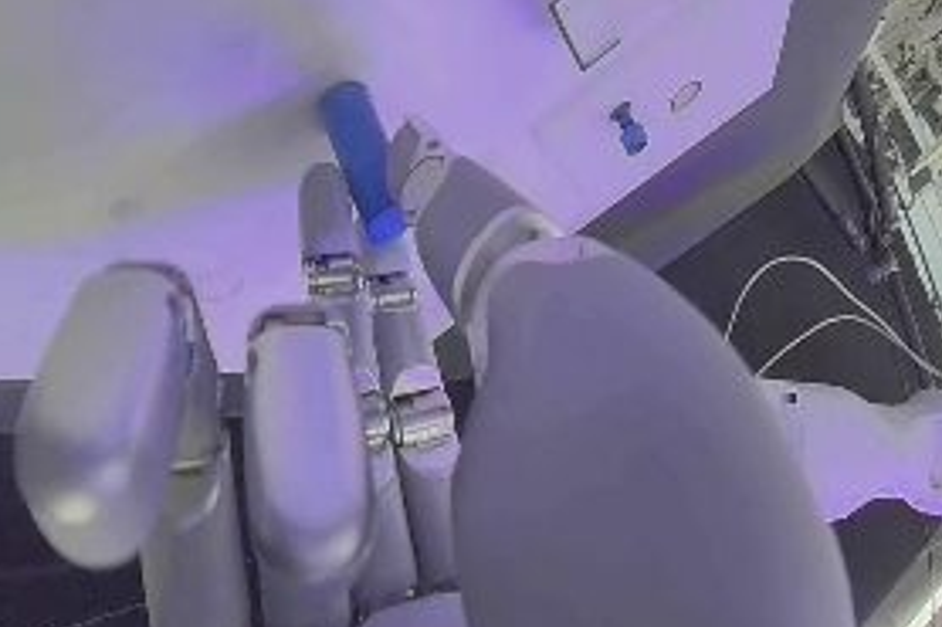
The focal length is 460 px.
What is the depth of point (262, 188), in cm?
16.1
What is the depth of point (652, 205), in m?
0.401
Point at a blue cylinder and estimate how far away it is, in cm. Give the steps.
Pixel: (347, 113)
Edges: (338, 87), (395, 236)
Size in the image = sqrt((395 - 338)^2 + (236 - 87)^2) = 160 px
Actual size: about 4.3 cm
Distance = focal length * actual size / size in the image = 460 * 4.3 / 160 = 12.4 cm
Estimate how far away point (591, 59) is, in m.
0.157
